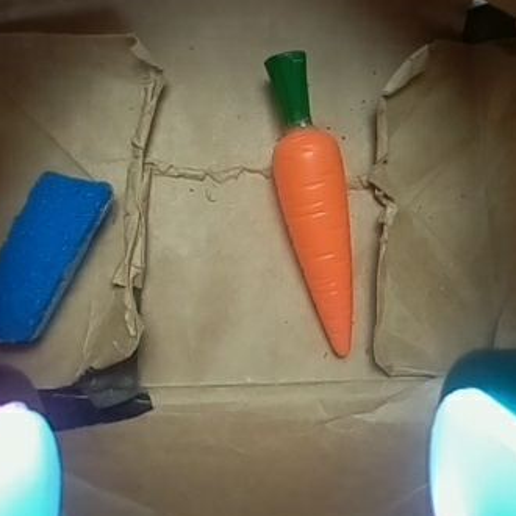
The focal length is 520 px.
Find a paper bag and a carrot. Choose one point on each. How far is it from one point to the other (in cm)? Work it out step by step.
Paper bag: pixel (221, 307), depth ≈ 22.0 cm
Carrot: pixel (315, 230), depth ≈ 20.5 cm
Offset in the image plane ≈ 5.0 cm
Depth offset = 22.0 - 20.5 = 1.5 cm
Distance = sqrt(offset in the image plane^2 + depth offset^2) = sqrt(5.0^2 + 1.5^2) = 5.2 cm
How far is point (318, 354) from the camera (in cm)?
22.0
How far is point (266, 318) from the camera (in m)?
0.220
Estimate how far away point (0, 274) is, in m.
0.196
